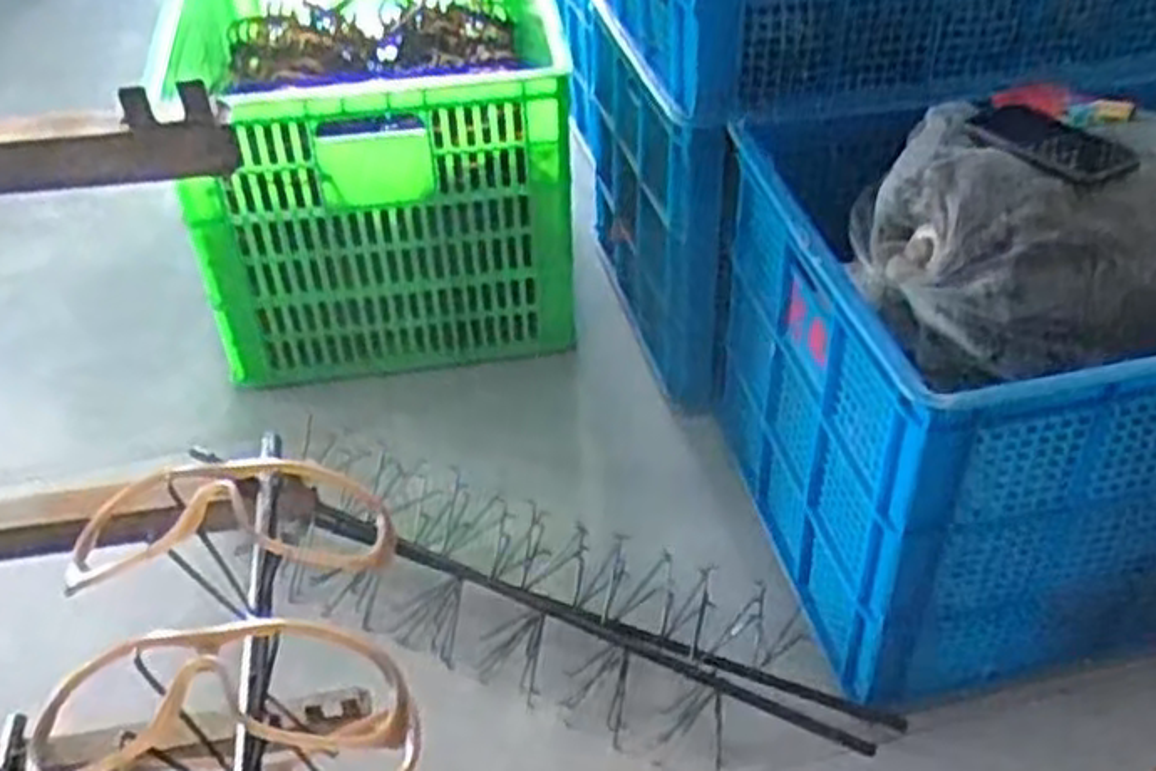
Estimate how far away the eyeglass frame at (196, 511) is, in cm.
48.3
